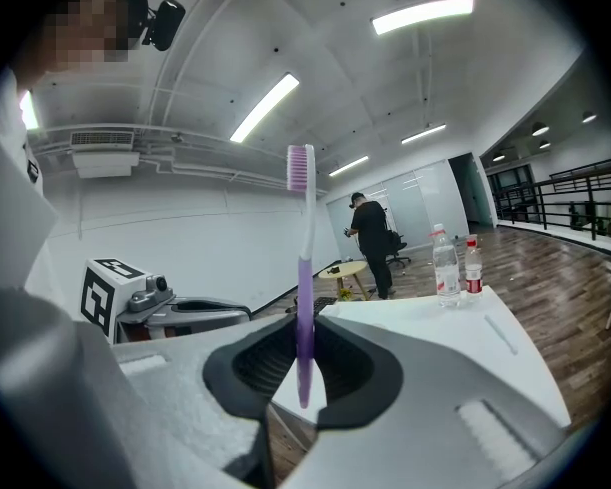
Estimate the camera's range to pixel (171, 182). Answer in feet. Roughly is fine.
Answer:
about 7 feet
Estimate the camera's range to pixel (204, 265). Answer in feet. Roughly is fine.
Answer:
about 7 feet
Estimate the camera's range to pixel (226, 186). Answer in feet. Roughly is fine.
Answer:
about 9 feet
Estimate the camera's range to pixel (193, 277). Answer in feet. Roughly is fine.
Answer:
about 7 feet
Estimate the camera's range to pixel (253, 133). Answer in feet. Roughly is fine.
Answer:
about 9 feet
